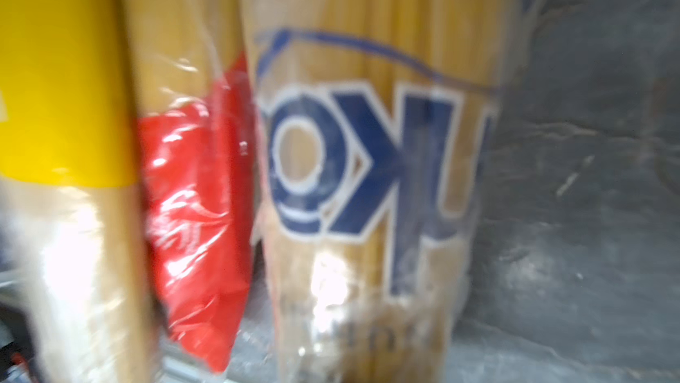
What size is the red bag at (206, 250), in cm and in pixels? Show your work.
Actual size ≈ 11.2 cm
Edges: (194, 101), (216, 372)
Apparent size = √((216 − 194)² + (372 − 101)²) = 272 px
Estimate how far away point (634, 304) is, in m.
0.09
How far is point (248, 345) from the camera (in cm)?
16.5
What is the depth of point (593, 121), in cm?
8.0
